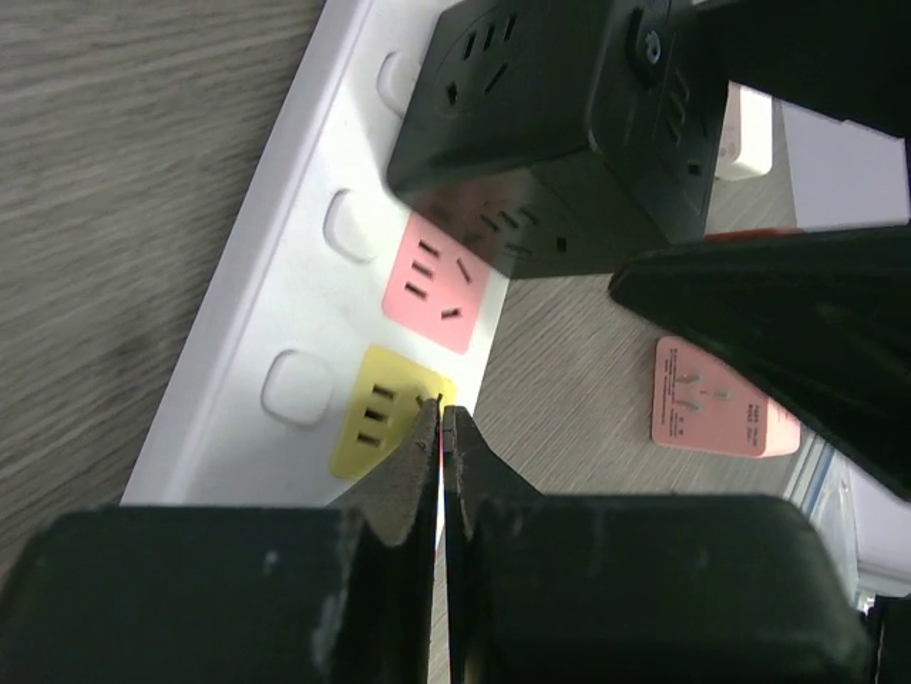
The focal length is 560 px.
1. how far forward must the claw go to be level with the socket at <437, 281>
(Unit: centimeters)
~3.2 cm
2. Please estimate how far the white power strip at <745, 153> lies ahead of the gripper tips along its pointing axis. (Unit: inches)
~8.2 in
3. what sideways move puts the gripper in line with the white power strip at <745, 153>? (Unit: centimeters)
17.2 cm to the right
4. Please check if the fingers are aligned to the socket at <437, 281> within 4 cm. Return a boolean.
true
